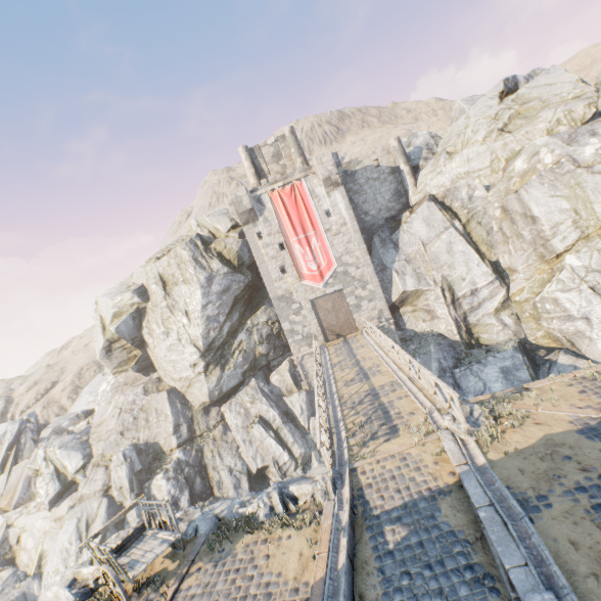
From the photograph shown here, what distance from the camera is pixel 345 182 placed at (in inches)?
1179

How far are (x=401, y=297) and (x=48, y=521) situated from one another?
110 feet

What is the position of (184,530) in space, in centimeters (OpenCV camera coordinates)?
(-361, 718, 1014)

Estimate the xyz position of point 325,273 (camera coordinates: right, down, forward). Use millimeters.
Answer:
(2116, -2284, 27558)

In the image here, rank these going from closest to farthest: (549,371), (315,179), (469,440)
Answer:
(469,440) → (549,371) → (315,179)

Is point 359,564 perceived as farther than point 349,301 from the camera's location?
No

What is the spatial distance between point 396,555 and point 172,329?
26.0 m

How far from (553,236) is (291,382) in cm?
2161

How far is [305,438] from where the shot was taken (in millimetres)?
26299

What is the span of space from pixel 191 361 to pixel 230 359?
325 cm

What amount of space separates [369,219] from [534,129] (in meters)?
13.2

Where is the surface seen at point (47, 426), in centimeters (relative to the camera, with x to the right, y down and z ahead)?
(-2489, 1242, 3228)

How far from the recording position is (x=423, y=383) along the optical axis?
13.1m

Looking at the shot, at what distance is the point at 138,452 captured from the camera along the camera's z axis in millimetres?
27071

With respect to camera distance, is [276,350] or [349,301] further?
[276,350]

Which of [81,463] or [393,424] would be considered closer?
[393,424]

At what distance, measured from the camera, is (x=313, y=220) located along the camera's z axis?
89.4 feet

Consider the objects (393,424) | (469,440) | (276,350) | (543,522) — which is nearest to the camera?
(543,522)

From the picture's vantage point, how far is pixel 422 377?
13.0 meters

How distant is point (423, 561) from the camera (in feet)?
22.8

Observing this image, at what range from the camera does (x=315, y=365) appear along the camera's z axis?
18090mm

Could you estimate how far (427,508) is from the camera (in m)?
8.02

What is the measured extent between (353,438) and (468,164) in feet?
79.9
